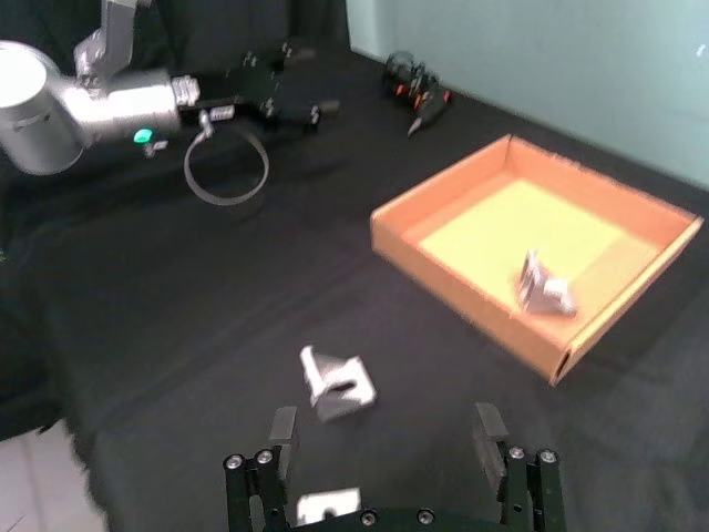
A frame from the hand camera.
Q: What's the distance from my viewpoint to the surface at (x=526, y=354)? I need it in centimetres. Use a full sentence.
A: Measured from the camera, the surface at (x=526, y=354) is 31.7 centimetres away.
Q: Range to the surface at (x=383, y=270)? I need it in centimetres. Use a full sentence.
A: The distance between the lens and the surface at (x=383, y=270) is 39.5 centimetres.
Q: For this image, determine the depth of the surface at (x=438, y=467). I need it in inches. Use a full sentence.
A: The surface at (x=438, y=467) lies at roughly 10.7 inches from the camera.
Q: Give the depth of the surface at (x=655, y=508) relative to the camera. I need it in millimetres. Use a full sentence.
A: Seen from the camera, the surface at (x=655, y=508) lies at a depth of 252 millimetres.
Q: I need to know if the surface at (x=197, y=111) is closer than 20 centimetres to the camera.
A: No.
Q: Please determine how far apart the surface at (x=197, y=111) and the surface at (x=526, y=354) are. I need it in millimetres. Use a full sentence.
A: The segment joining the surface at (x=197, y=111) and the surface at (x=526, y=354) has a length of 345 millimetres.
